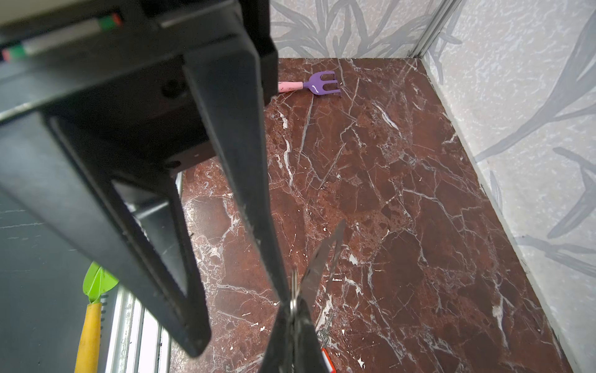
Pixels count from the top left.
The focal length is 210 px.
The estimated depth of pixel column 105, row 61 from the camera is 55 millimeters.
The estimated depth of pixel column 241, row 247 from the camera is 408 millimeters.
The estimated depth of pixel column 162, row 232 from the camera is 92 millimeters.
